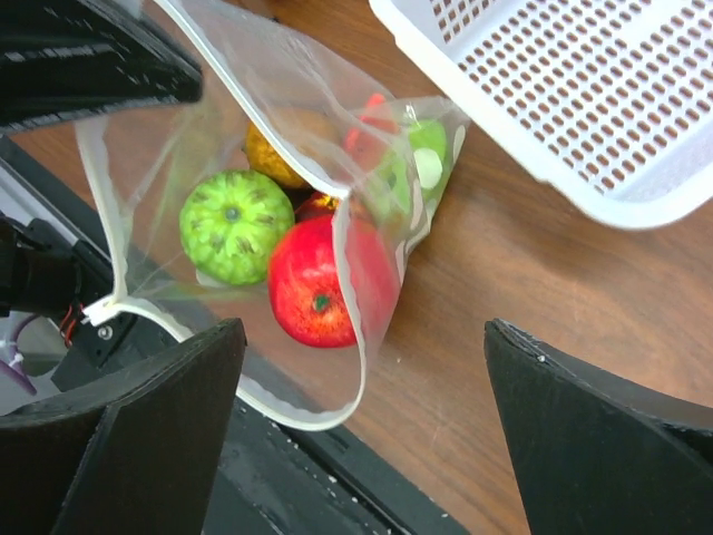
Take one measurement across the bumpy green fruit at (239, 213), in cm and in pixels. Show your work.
Physical size ~ 7.3 cm
Endpoints: (207, 275), (260, 173)
Apparent size = sqrt((260 - 207)**2 + (275 - 173)**2) = 115 px
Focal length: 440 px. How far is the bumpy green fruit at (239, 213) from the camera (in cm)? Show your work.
Distance from the camera = focal length * physical size / apparent size = 440 * 7.3 / 115 = 27.9 cm
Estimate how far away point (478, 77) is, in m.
0.374
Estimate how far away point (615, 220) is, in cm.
22.9
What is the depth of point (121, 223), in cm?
21.3
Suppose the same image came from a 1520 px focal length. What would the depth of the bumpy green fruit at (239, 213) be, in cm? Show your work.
Distance from the camera = focal length * physical size / apparent size = 1520 * 7.3 / 115 = 96.5 cm
